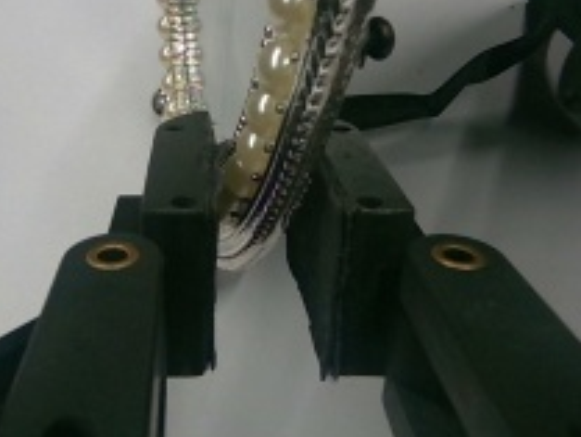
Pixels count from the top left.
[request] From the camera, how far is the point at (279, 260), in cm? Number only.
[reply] 15
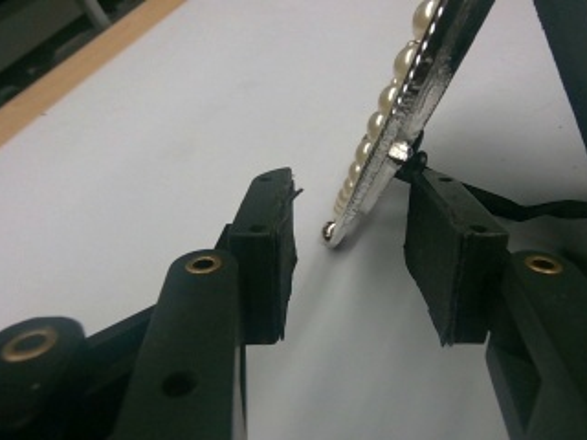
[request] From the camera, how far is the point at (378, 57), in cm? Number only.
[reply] 25
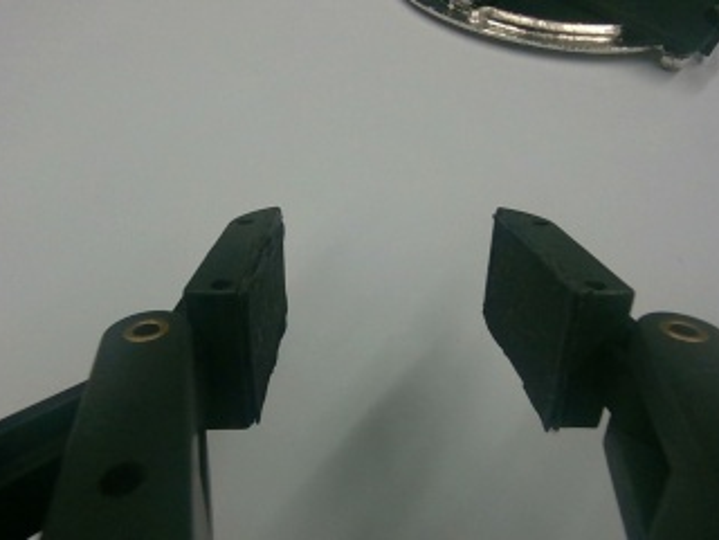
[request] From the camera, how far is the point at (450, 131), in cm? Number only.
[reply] 20
